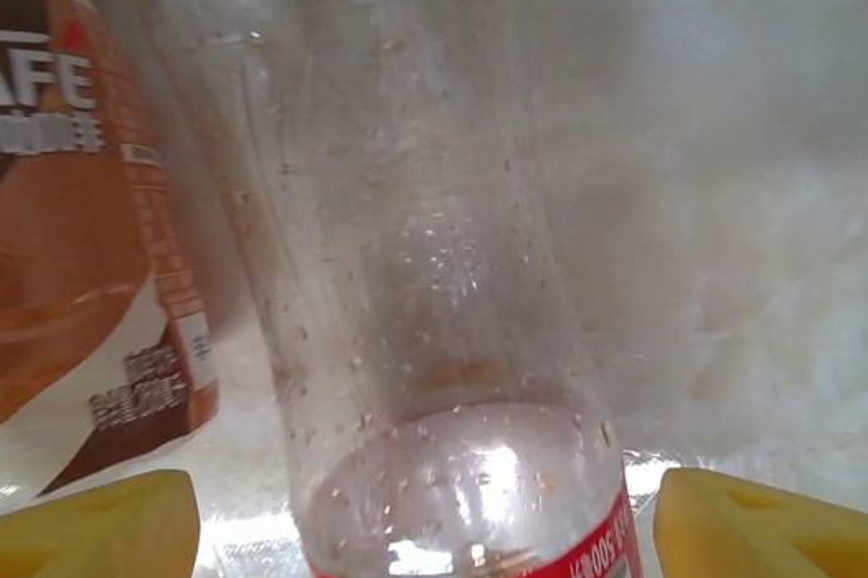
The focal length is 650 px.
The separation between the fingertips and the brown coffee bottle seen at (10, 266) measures 7 centimeters.
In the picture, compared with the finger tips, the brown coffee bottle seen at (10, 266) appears higher.
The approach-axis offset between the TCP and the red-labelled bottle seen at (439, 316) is 6 centimeters.
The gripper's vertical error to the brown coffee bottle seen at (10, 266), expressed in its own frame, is 3 centimeters up.
